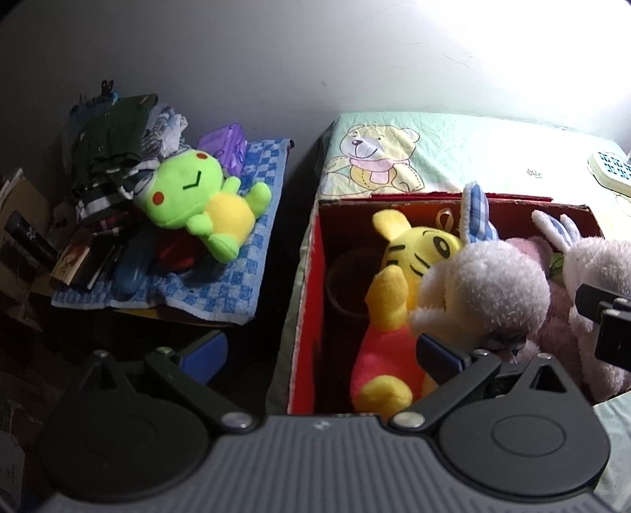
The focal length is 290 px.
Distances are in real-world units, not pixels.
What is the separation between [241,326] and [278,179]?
0.890 feet

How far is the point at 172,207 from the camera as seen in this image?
34.1 centimetres

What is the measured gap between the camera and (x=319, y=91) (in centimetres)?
55.6

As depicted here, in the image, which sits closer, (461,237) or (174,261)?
(461,237)

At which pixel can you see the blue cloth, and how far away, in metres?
[252,253], 0.421 metres

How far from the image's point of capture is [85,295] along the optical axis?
0.45 m

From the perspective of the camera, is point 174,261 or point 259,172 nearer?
point 174,261

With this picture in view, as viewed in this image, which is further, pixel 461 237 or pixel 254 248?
pixel 254 248

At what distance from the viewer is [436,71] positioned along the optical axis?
1.541 ft

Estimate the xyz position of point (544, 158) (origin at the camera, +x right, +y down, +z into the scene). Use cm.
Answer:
(43.0, -20.3, 42.7)

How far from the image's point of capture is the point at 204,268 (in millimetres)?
423

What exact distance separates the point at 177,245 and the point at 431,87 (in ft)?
1.86

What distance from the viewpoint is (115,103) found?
1.482ft

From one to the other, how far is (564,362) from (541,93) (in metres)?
0.61

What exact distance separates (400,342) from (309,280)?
0.261ft

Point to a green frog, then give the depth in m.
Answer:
[197, 201], 0.364 m

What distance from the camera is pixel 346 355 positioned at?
0.936ft

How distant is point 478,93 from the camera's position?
1.596ft

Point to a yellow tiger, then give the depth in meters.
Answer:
[398,284], 0.190 meters

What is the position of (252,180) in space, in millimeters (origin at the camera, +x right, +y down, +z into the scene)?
(-131, -151, 512)
